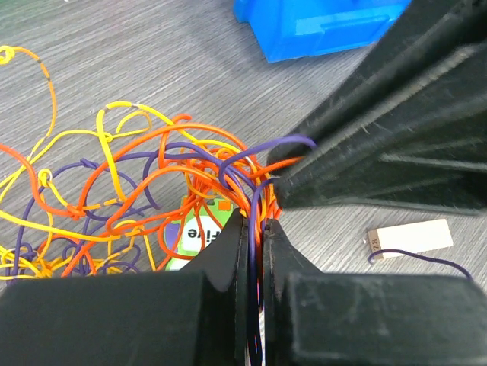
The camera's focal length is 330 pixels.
width across the wooden block at (x=420, y=236)	23 millimetres.
estimated 3D distance, the wooden block at (x=420, y=236) to the blue bin at (x=301, y=28)	197 millimetres.
the blue bin at (x=301, y=28) distance to camera	254 millimetres.
